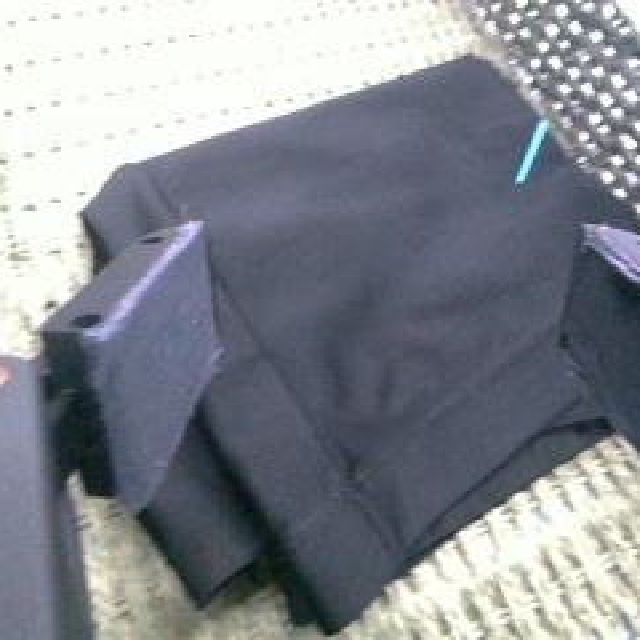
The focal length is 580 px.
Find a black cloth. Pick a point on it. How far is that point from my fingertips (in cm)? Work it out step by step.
Where the fingertips would meet: at (375, 295), depth: about 10.8 cm
Black cloth: at (393, 406), depth: about 18.3 cm
Ahead = object depth - fingertip depth = 18.3 - 10.8 = 7.5 cm
Right of the fingertips: about 0.9 cm
Down from the fingertips: about 3.2 cm
Distance = sqrt(ahead^2 + right^2 + down^2) = sqrt(7.5^2 + 0.9^2 + 3.2^2) = 8.2 cm
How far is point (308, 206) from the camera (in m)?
0.211
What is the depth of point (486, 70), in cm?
26.5
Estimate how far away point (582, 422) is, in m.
0.210
